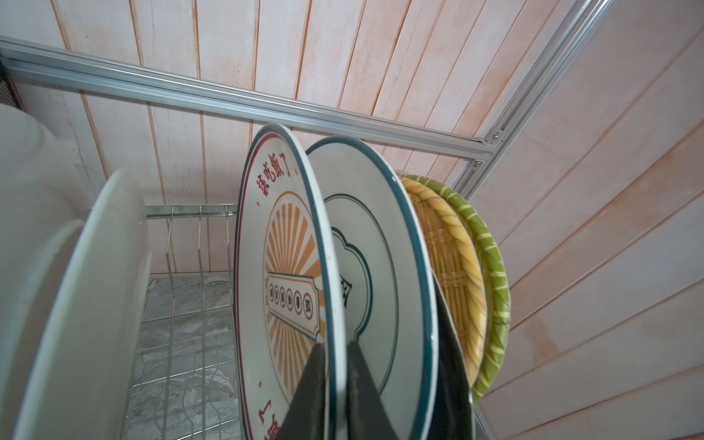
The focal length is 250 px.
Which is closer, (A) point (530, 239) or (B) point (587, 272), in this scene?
(B) point (587, 272)

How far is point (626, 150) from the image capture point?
375 millimetres

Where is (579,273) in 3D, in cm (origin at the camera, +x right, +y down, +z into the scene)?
(41.7, 9.1, 42.3)

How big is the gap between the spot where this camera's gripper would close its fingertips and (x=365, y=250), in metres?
0.051

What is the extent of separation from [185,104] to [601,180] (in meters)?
0.662

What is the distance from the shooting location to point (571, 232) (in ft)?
1.431

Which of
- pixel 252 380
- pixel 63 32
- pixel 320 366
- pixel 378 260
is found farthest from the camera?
pixel 63 32

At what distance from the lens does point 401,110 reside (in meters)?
0.462

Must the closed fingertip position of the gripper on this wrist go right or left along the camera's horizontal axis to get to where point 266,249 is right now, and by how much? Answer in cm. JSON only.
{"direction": "left", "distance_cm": 5.2}

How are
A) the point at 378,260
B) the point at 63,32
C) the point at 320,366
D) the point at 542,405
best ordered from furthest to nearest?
the point at 542,405
the point at 63,32
the point at 378,260
the point at 320,366

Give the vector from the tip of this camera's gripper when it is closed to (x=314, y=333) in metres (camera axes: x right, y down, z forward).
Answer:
(-0.013, 0.007, 0.035)

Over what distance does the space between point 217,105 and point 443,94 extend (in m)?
0.390

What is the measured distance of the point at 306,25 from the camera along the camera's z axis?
1.167 ft

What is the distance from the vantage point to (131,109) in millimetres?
365

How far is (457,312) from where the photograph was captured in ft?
0.463

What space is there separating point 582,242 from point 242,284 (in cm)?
54.6

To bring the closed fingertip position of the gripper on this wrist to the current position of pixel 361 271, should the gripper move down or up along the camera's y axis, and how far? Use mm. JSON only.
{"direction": "up", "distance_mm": 23}

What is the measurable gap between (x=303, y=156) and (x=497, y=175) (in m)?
0.603

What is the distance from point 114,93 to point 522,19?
2.050ft

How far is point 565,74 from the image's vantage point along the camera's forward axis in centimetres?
43.9

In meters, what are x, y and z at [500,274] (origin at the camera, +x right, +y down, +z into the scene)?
(0.095, 0.031, 0.143)

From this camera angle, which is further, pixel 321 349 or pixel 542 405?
pixel 542 405

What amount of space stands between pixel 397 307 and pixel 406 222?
35mm

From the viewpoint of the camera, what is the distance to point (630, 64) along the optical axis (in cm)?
37.2

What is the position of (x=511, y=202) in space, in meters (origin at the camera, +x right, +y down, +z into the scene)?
(0.380, -0.030, 0.535)

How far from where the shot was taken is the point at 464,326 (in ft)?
0.445
